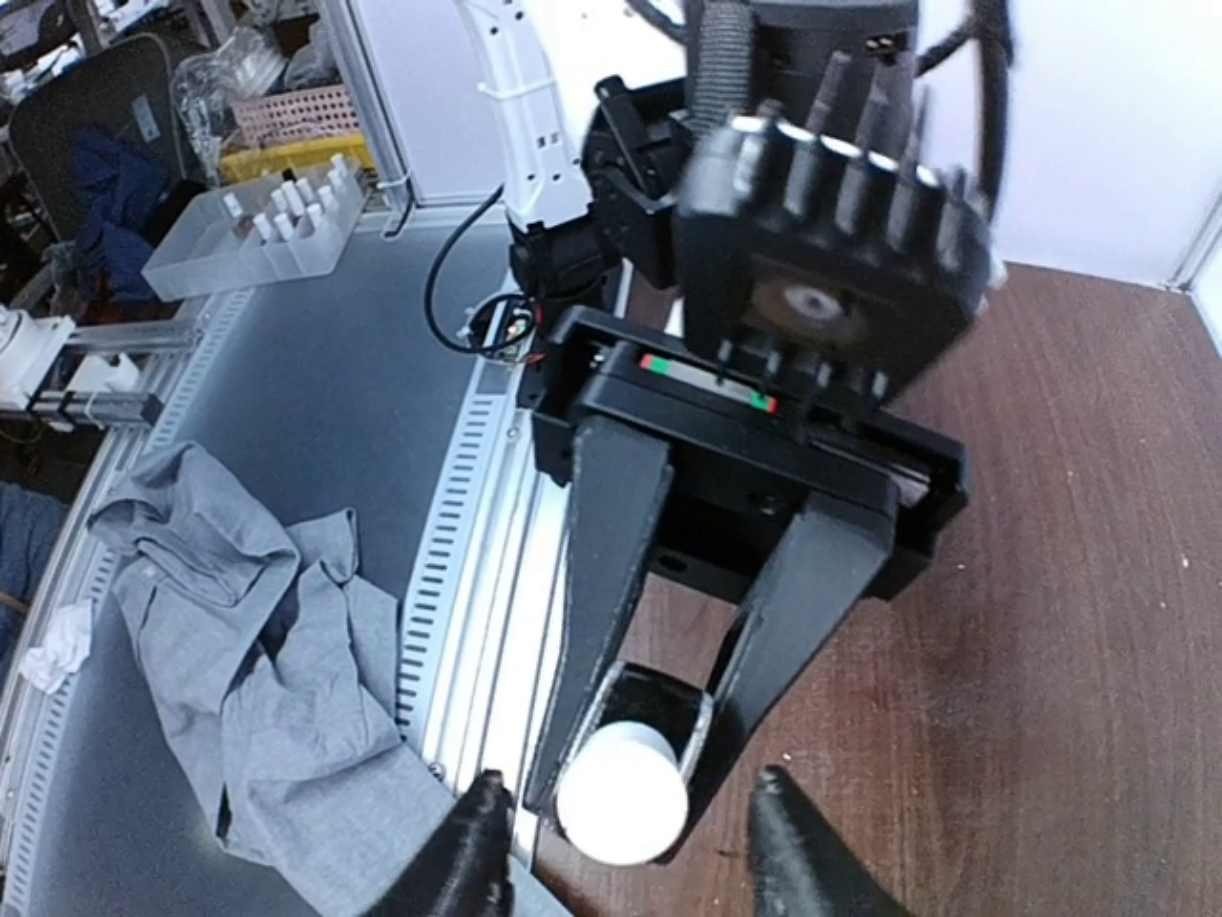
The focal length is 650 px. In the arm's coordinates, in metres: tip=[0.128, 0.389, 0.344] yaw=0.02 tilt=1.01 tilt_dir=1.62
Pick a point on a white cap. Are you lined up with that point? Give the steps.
White cap: pixel (621, 797)
Where the gripper would land if it went straight down: (630, 801)
Gap right in the image ≈ 0.000 m
Gap up in the image ≈ -0.002 m
Image right, in the arm's axes = (cos(yaw), sin(yaw)) = (cos(0.02), sin(0.02)) = (1.000, 0.020)
Image up, in the arm's axes = (-sin(yaw), cos(yaw)) = (-0.020, 1.000)
Move = gap right · image right + gap up · image up = 0.000 · (1.000, 0.020) + (-0.002) · (-0.020, 1.000) = (0.000, -0.002) m
Target = tip + move = (0.128, 0.389) + (0.000, -0.002) = (0.128, 0.387) m
Distance to move = √(0.000² + (-0.002)²) = 0.002 m
Lined up (within 0.02 m)? 0.002 < 0.02, so yes
